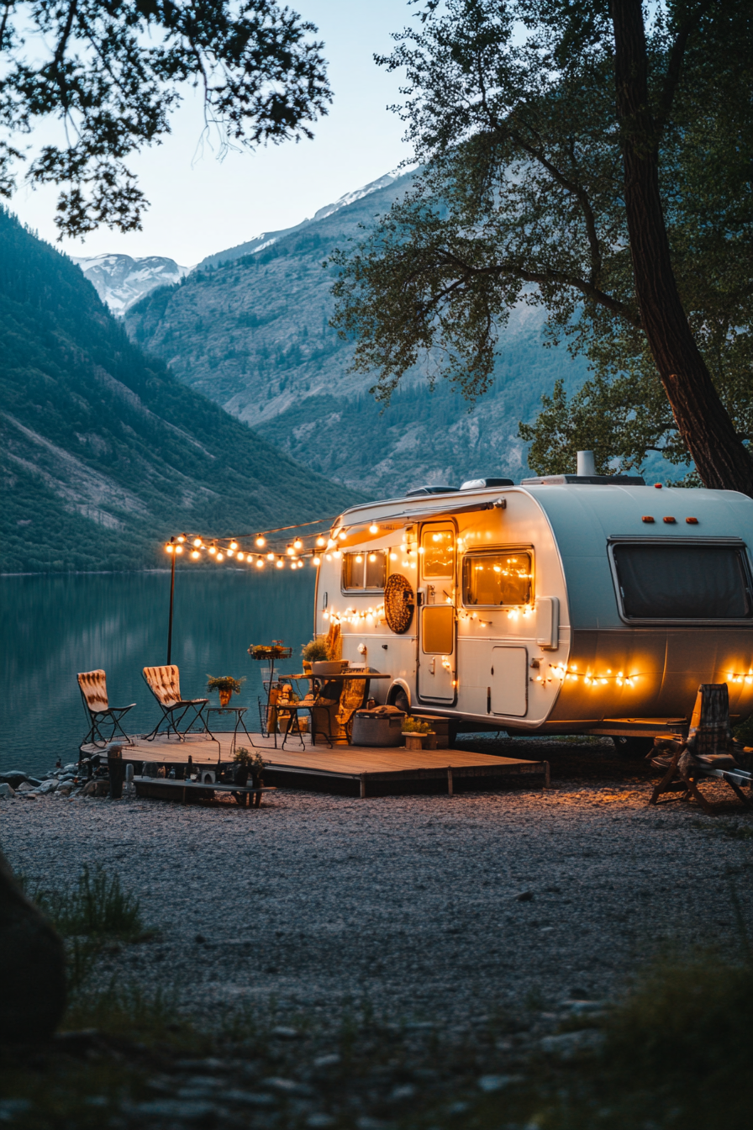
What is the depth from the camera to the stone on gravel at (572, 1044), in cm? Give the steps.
Opposite edges: (541, 1049), (604, 1039)
Actual size parallel to the image plane ≈ 19.5 cm
Apparent size = √((604 − 541)² + (1049 − 1039)²) = 64 px
Focal length ≈ 1100 px
Distance from the camera = focal length × actual size / apparent size = 1100 × 19.5 / 64 = 335.2 cm
